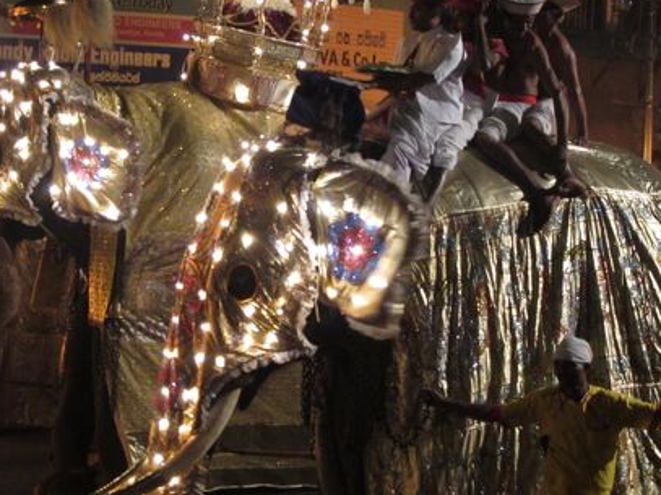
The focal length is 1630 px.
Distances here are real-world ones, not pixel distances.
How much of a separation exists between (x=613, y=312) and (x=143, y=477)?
2.77 m

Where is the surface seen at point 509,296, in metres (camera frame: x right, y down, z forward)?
(0.79, 0.22, 7.25)

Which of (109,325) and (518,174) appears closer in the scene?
(518,174)

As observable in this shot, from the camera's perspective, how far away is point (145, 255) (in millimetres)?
8720

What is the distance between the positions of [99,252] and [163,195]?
47 cm

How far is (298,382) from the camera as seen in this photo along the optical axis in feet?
31.7

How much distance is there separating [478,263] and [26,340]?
5007 mm

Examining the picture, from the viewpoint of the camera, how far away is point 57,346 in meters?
11.0

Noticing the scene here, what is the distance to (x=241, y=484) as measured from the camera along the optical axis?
31.7ft

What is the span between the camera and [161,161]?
8.89 meters

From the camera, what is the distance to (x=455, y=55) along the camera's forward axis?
712 cm

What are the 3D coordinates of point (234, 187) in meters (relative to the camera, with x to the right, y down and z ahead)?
(-0.38, -0.24, 6.43)

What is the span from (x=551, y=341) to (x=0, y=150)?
2973 mm

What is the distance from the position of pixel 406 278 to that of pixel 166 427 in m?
1.11

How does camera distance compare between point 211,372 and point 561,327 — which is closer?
point 211,372

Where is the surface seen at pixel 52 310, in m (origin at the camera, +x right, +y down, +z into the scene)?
(-1.80, 0.41, 10.52)

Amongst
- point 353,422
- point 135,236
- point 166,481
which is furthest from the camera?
point 135,236

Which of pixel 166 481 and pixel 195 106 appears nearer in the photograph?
pixel 166 481

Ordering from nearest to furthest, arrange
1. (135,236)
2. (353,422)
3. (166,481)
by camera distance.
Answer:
1. (166,481)
2. (353,422)
3. (135,236)

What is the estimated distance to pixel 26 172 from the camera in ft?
27.1

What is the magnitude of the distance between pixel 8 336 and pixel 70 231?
270 centimetres

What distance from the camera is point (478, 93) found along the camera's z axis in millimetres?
7761

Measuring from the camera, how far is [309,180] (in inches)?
252
